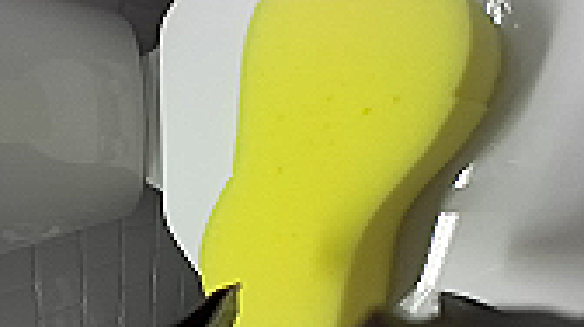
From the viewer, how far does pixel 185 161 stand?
384 mm

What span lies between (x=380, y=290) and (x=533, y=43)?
138 millimetres

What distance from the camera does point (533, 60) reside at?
0.428ft

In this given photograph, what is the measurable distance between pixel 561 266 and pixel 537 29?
0.333ft

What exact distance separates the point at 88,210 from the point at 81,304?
435 millimetres

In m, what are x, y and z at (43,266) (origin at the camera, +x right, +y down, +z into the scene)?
(-0.475, 0.198, 0.596)

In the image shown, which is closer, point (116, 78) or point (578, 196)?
point (578, 196)

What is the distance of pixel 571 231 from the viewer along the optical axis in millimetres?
126

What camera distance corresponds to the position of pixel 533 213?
134 mm

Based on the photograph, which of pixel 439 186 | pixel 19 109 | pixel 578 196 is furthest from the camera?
pixel 19 109

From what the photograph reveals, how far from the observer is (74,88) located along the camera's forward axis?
1.134 feet

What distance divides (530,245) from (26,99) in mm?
444

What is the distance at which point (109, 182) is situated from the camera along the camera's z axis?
1.236 ft

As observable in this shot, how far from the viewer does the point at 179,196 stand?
39.3 cm

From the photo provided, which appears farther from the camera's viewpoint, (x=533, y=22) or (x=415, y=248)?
(x=415, y=248)

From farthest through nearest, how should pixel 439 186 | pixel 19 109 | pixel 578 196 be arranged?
1. pixel 19 109
2. pixel 439 186
3. pixel 578 196

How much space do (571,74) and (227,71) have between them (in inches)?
10.91

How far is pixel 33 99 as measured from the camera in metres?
0.33

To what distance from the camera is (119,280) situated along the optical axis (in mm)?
712

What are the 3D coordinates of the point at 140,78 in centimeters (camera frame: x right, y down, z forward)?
(-17.9, -11.0, 37.9)

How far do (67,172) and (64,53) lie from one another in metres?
0.13

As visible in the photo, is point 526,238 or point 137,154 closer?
point 526,238

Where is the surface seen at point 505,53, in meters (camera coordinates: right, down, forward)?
(0.101, -0.051, 0.137)
